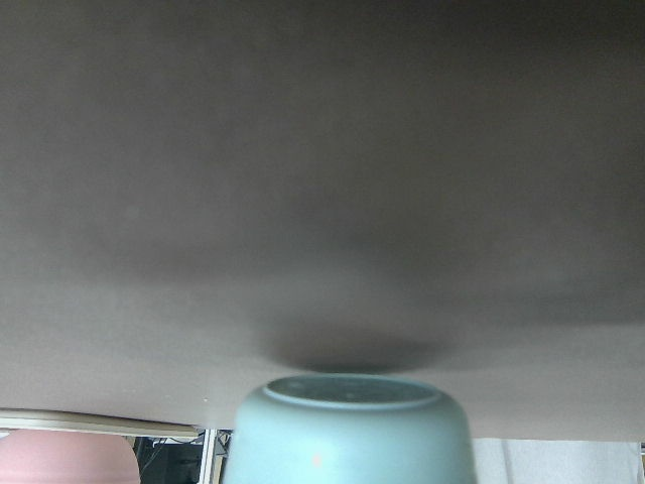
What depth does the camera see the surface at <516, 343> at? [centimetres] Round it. 10 cm from the camera.
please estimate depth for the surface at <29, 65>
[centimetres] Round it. Its depth is about 4 cm.
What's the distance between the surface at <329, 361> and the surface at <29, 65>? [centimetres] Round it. Roughly 10 cm.
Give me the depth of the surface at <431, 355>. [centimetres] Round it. 11 cm from the camera.
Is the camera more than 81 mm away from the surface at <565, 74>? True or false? False
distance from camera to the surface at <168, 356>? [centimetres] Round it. Somewhere near 12 cm.
